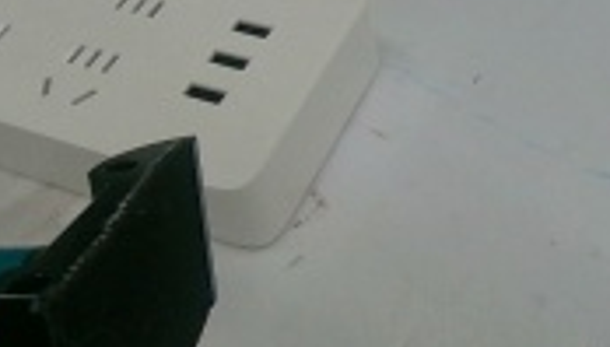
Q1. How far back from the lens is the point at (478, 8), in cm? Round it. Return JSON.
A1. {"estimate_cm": 27}

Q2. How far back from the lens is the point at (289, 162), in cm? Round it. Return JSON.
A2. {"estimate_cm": 22}

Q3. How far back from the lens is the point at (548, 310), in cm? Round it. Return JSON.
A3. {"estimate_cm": 20}

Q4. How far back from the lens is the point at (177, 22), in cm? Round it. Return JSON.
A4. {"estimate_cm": 25}

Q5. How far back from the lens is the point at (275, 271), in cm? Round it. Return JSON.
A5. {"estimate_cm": 22}

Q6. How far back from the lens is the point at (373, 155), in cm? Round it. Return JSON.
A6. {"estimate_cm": 24}

